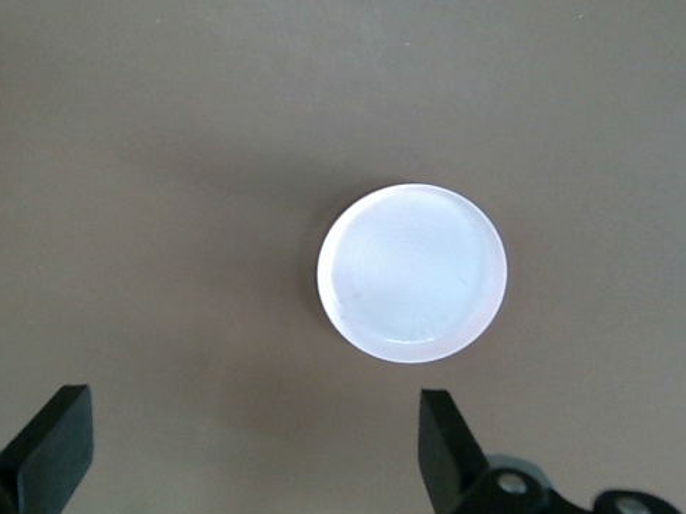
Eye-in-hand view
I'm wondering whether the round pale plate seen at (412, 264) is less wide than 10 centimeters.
no

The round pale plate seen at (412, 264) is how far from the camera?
22.2 inches.

